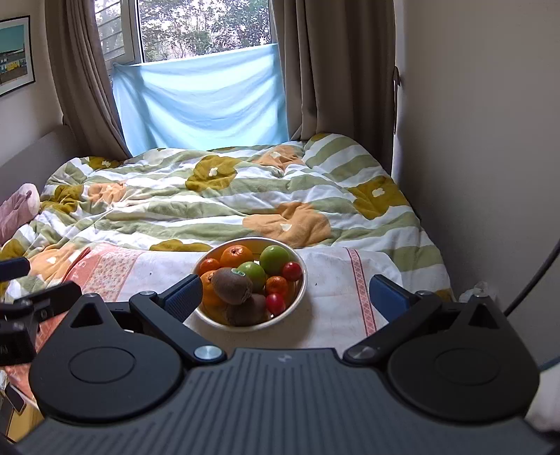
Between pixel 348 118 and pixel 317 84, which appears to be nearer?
pixel 317 84

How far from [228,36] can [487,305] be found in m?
1.706

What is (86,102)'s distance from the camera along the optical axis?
122.6cm

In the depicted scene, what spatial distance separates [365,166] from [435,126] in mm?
363

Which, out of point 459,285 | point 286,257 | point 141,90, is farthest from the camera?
point 141,90

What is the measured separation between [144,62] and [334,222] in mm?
1584

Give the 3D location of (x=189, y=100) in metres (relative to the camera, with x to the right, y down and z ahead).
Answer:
(-0.600, -0.734, 1.479)

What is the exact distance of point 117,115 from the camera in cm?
139.9

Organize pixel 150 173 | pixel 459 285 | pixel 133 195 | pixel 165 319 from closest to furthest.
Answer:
1. pixel 165 319
2. pixel 459 285
3. pixel 133 195
4. pixel 150 173

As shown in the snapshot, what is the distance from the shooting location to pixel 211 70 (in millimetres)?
1379

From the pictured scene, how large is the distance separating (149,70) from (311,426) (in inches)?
72.56

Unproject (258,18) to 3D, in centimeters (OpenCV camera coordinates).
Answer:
(-14.5, -117.6, 122.7)

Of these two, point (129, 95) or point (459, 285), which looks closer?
point (459, 285)

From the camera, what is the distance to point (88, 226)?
3.104ft

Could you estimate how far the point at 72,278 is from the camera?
0.444m

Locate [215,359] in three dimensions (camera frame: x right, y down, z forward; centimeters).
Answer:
(-1.6, 3.5, 5.5)

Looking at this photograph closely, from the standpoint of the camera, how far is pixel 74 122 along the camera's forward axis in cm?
129.6

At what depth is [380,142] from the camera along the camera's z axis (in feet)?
4.636

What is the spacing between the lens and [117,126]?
142.8 centimetres

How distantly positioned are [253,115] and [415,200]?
1.072 meters

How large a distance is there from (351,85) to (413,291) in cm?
107.8

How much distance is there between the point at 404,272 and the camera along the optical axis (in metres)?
0.627
